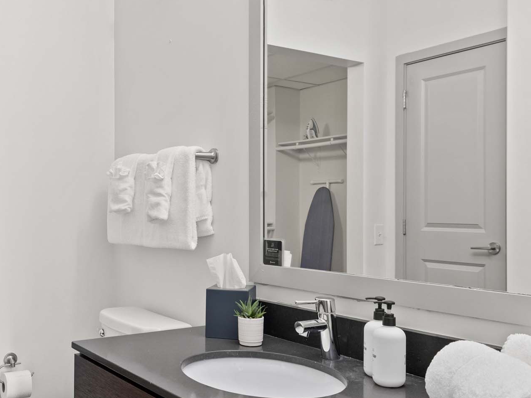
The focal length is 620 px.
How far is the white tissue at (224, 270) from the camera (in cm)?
185.7
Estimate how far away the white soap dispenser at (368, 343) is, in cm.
130.9
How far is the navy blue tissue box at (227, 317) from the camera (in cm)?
172.8
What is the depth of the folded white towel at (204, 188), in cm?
206.6
